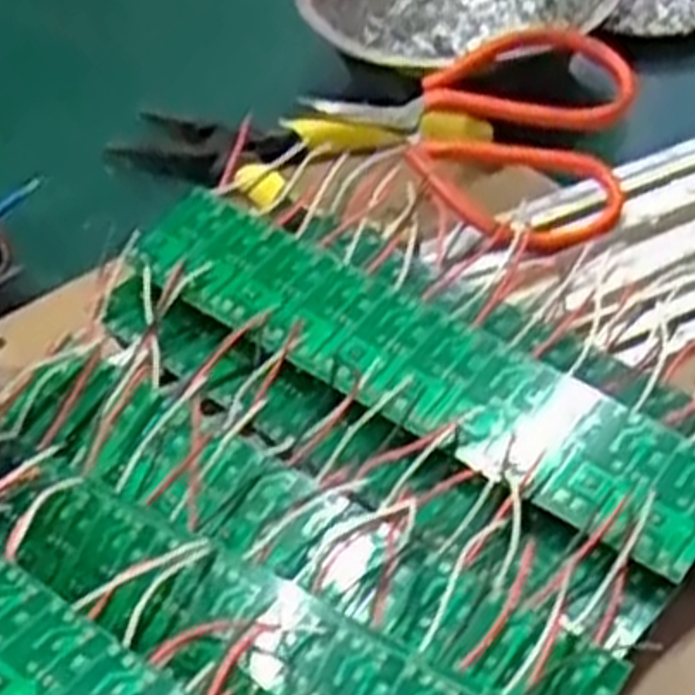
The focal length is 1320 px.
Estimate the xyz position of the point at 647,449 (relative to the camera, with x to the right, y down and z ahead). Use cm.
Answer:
(8.4, 2.8, 36.3)

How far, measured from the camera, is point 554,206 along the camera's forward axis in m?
0.481

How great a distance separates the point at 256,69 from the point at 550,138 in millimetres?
158

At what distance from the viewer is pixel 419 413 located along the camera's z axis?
38.5cm

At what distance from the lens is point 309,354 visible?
39.7cm

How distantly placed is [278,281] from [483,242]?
7.6 cm

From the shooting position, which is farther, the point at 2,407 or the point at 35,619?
the point at 2,407

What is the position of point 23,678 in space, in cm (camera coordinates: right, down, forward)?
(-7.8, 7.9, 31.5)

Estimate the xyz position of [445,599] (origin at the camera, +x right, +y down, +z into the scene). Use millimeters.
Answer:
(26, 66, 345)

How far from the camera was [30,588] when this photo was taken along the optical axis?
334 mm

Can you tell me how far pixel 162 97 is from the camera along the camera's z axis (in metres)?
0.602

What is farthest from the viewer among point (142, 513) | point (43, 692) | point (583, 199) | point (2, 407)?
point (583, 199)

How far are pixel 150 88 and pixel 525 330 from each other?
10.66 inches

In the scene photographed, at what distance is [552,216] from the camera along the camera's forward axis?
0.468 metres

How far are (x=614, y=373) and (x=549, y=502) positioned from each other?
2.36 inches

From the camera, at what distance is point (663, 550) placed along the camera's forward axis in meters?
0.346

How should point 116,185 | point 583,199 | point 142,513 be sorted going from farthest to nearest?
point 116,185, point 583,199, point 142,513

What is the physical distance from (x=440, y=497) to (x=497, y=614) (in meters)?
0.045

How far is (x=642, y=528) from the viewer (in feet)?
1.128

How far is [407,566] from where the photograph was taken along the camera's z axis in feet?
1.175

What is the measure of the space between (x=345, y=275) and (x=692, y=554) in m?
0.139

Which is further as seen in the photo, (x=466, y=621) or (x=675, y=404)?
(x=675, y=404)

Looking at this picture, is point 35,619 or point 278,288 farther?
point 278,288
